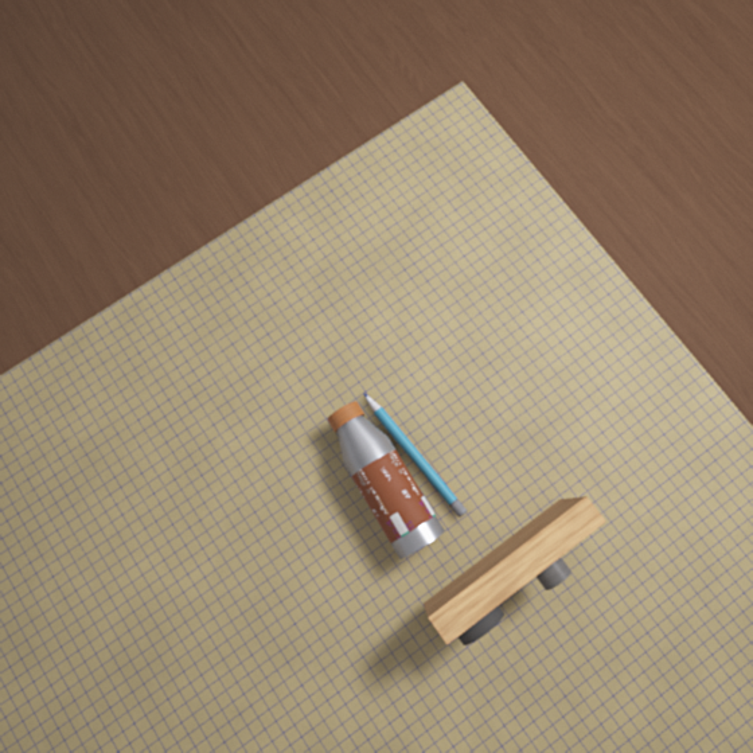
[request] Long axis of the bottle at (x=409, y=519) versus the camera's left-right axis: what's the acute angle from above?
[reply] 59°
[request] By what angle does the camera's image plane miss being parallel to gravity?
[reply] 77°
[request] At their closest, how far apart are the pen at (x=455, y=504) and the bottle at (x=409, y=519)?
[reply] 1 cm
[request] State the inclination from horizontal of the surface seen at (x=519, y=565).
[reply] 0°
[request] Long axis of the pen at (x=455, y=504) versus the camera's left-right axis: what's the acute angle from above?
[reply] 51°
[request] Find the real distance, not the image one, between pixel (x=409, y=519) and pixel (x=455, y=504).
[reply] 5 cm
